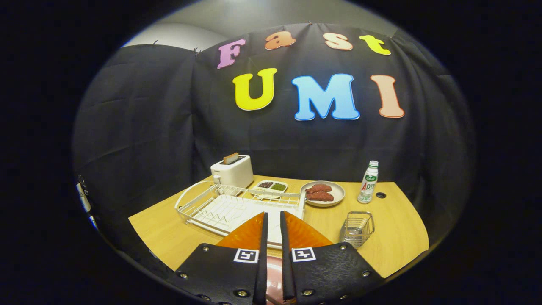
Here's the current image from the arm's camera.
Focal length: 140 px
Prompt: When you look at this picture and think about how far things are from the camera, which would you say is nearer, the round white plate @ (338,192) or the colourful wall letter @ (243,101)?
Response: round white plate

